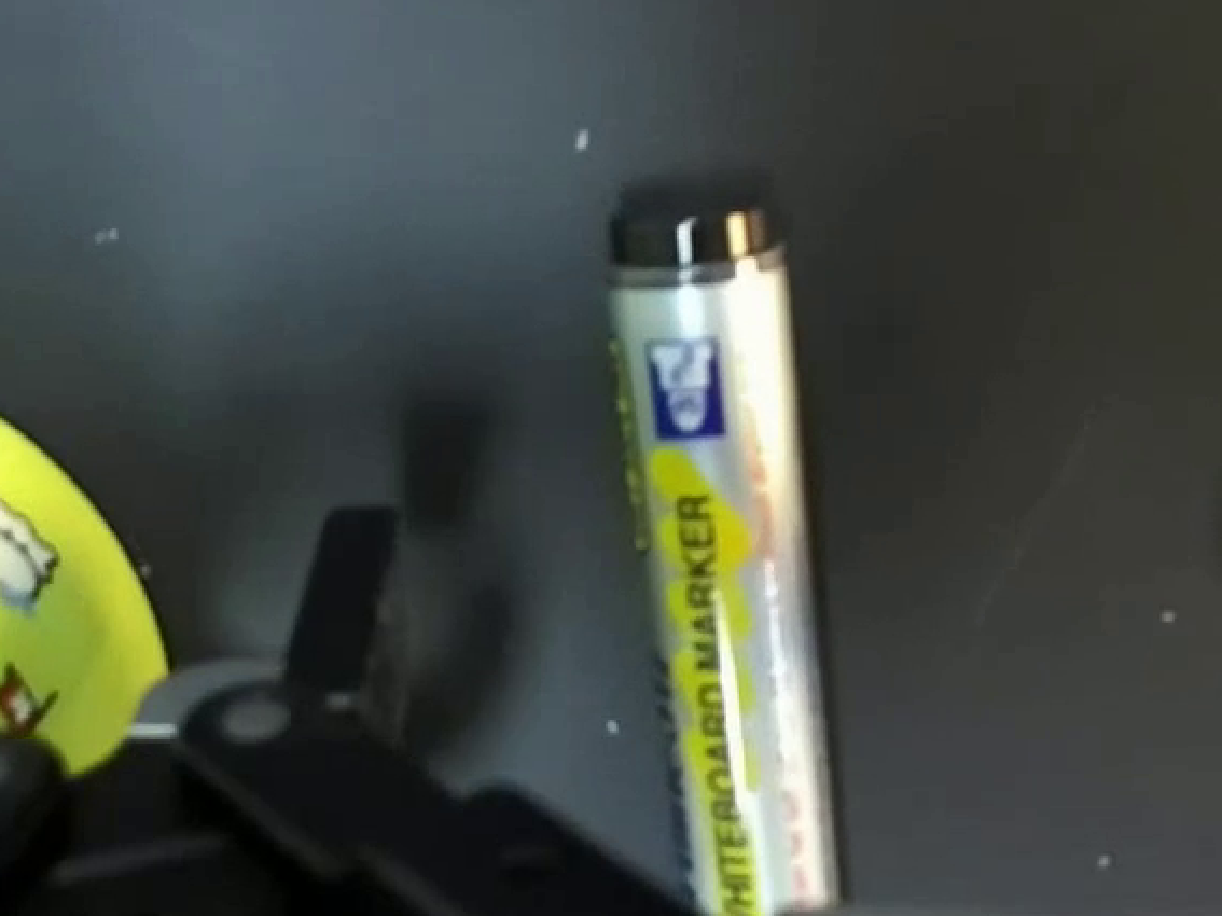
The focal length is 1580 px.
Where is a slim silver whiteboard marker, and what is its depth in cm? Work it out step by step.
Location: (736, 526)
Opposite edges: (646, 560), (809, 545)
Apparent size = √((809 − 646)² + (560 − 545)²) = 164 px
Actual size ≈ 1.8 cm
Depth = focal length × actual size ÷ apparent size = 1580 × 1.8 ÷ 164 = 17.3 cm
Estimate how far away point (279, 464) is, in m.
0.182
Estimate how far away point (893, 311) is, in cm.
17.4
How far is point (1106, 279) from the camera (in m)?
0.172
